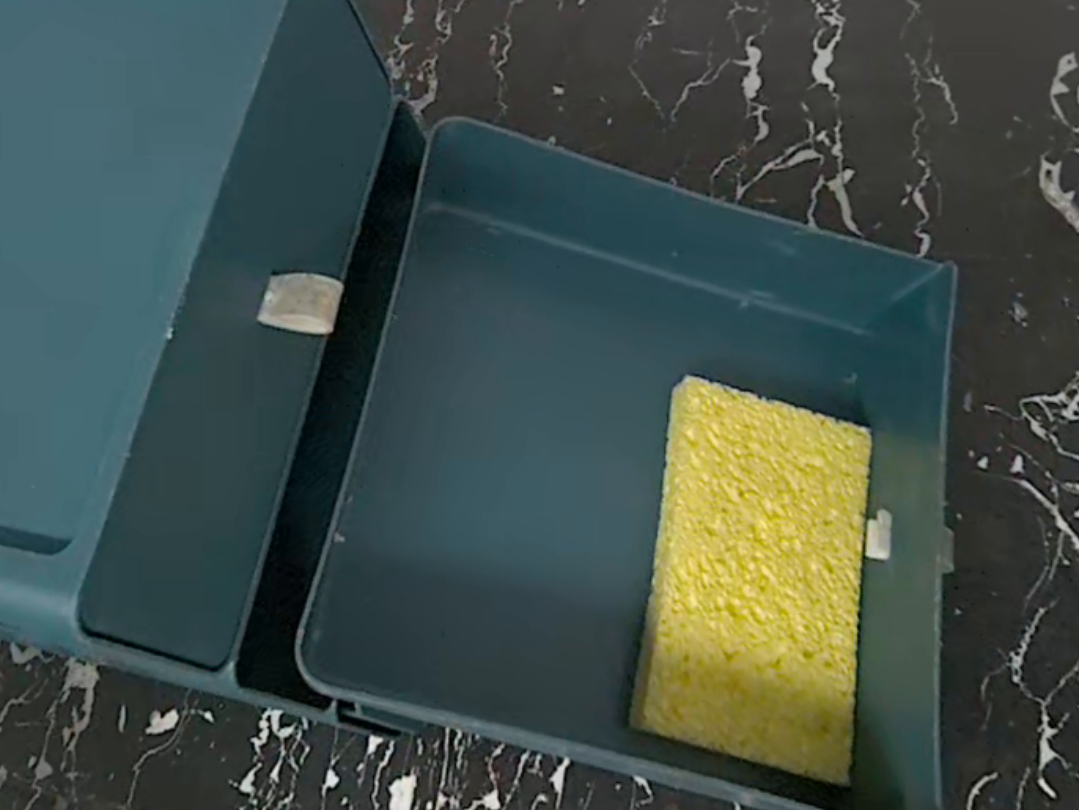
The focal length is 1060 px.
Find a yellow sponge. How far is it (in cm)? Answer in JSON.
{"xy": [749, 650], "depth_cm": 37.5}
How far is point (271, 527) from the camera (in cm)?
30.8
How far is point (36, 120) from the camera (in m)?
0.306
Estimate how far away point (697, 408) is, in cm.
40.7
